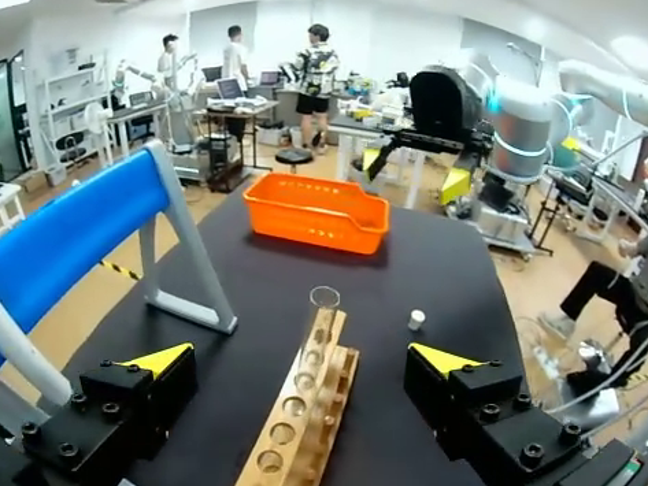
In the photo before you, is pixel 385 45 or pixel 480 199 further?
pixel 385 45

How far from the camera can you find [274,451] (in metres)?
0.197

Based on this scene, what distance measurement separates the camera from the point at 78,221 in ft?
0.573

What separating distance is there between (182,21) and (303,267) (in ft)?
22.439

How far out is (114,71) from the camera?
10.952 feet

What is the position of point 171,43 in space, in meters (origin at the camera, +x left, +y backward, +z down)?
(1.523, -2.178, -2.099)

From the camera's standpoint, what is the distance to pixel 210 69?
175.28 inches

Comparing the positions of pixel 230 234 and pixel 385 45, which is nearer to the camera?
pixel 230 234

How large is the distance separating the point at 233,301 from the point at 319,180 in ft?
1.152

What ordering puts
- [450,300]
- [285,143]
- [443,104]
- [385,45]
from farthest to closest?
[385,45] → [285,143] → [450,300] → [443,104]

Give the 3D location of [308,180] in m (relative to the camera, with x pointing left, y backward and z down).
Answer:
(0.034, -0.666, -0.147)

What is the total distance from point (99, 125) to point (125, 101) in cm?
258.1

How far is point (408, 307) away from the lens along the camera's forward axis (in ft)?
1.564

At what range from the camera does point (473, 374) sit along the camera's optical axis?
70 mm

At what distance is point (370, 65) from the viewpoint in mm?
4275

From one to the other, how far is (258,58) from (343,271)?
18.049 ft

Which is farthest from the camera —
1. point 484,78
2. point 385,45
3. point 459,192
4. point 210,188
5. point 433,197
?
point 385,45

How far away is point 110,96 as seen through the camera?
10.762ft

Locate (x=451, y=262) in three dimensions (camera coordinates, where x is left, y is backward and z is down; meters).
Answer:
(-0.280, -0.595, 0.042)

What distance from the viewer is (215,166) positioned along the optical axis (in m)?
2.540

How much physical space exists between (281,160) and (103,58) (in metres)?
3.882

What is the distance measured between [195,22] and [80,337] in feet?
20.196

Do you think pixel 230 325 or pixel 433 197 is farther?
pixel 433 197
